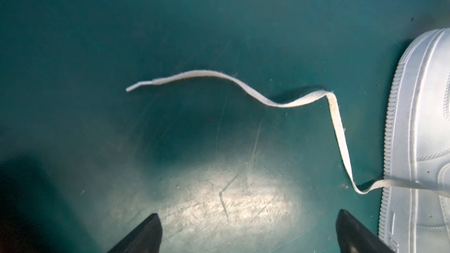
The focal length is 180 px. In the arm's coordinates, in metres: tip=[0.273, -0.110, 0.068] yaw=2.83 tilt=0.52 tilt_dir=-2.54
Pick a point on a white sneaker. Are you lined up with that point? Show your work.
White sneaker: at (442, 137)
Spot straight below the gripper: (221, 178)
Offset right in the picture ~ 0.213 m
Offset up in the picture ~ 0.030 m
Picture right, in the arm's axes = (cos(yaw), sin(yaw)) = (cos(2.83), sin(2.83)) = (-0.952, 0.307)
Picture up, in the arm's axes = (-sin(yaw), cos(yaw)) = (-0.307, -0.952)
Move = offset right * picture right + offset up * picture up = 0.213 * (-0.952, 0.307) + 0.030 * (-0.307, -0.952) = (-0.212, 0.037) m
New position = tip + move = (0.273, -0.110) + (-0.212, 0.037) = (0.061, -0.073) m
Length of the move = sqrt((-0.212)**2 + 0.037**2) = 0.215 m
Lined up (within 0.02 m)? 0.215 >= 0.02, so no
